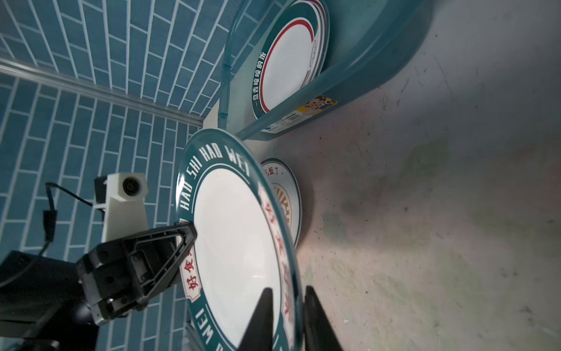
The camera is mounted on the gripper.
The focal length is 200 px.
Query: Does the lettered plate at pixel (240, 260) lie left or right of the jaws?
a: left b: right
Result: a
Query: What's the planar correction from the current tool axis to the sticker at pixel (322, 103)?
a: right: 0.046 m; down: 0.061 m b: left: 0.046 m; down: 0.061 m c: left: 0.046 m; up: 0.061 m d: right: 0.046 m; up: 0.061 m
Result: d
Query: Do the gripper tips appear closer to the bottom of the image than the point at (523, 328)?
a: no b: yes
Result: a
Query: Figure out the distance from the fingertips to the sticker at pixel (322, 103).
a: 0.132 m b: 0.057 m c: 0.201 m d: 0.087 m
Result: c
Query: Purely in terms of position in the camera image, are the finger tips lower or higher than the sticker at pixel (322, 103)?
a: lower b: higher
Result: a
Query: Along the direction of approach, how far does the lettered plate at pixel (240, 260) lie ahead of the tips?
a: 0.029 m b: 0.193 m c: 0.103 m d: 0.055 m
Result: d
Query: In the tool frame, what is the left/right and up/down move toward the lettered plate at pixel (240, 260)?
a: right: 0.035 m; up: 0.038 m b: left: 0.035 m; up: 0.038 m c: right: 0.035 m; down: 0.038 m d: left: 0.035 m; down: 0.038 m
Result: d
